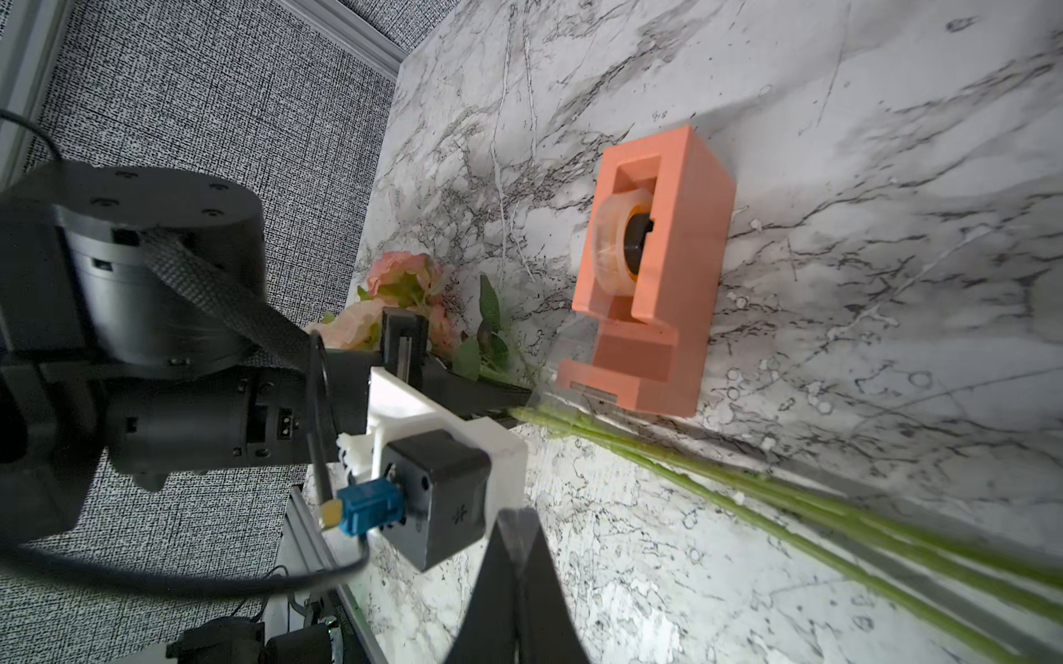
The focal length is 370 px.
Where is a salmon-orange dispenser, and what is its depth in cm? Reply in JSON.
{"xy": [648, 282], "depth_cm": 15.5}
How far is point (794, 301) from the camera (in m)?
0.166
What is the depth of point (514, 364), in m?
0.293
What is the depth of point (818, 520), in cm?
14.5
